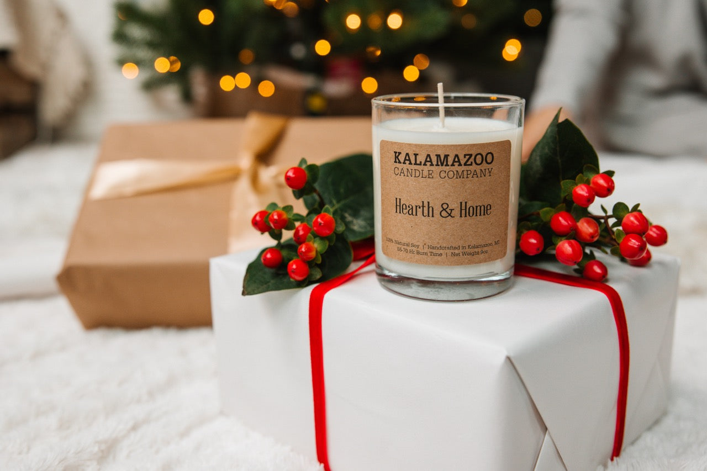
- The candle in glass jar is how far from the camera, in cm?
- about 41.1 cm
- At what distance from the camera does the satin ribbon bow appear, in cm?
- about 66.0 cm
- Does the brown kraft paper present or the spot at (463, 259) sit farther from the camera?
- the brown kraft paper present
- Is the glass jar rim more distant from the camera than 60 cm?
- no
